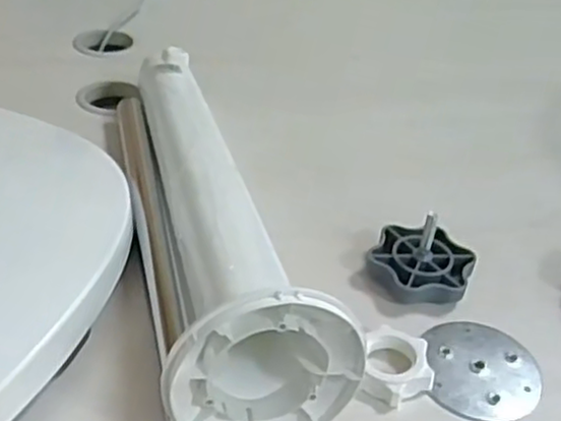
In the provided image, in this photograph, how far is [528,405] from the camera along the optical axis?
1.494ft

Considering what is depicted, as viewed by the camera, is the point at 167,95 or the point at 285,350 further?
the point at 167,95

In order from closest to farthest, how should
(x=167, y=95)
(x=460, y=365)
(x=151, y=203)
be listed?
(x=460, y=365)
(x=151, y=203)
(x=167, y=95)

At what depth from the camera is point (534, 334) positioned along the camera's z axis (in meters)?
0.511

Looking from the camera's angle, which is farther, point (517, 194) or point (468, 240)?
point (517, 194)

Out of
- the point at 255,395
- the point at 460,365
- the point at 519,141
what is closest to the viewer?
the point at 255,395

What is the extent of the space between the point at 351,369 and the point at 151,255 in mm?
178

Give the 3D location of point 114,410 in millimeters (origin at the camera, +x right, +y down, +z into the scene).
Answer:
(-96, 115, 433)

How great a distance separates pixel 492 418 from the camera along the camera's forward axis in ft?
1.468

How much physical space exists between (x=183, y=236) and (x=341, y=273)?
5.03 inches

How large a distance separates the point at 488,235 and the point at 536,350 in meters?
0.119

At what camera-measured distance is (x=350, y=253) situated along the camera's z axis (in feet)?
1.845

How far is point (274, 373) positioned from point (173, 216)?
0.141 m

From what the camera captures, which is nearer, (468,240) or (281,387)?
(281,387)

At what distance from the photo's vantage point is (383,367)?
471 millimetres

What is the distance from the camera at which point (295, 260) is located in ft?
1.820

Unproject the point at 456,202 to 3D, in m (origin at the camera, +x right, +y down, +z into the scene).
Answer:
(0.148, -0.006, 0.622)

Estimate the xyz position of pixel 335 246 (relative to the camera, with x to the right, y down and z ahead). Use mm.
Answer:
(42, 28, 570)

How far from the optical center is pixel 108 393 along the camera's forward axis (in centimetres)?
44.3

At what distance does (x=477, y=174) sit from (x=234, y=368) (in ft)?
1.103

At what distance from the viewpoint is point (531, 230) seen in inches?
23.88

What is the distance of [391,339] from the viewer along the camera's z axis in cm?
47.4
